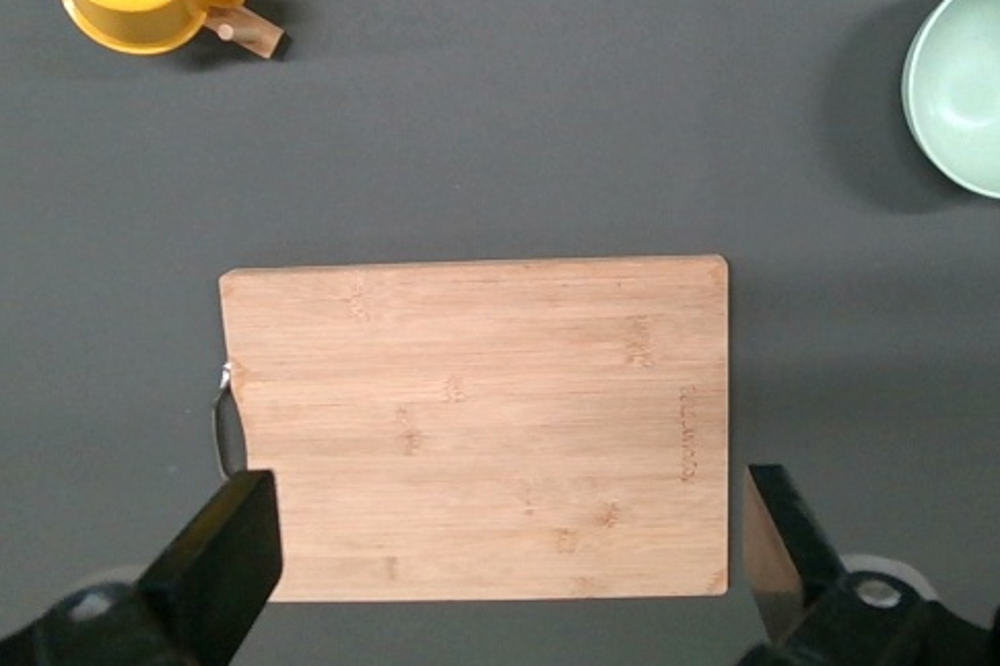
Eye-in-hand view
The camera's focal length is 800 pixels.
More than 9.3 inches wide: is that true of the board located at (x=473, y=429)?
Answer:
Yes.
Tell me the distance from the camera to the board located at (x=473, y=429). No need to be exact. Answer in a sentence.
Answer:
I'd say 21 inches.
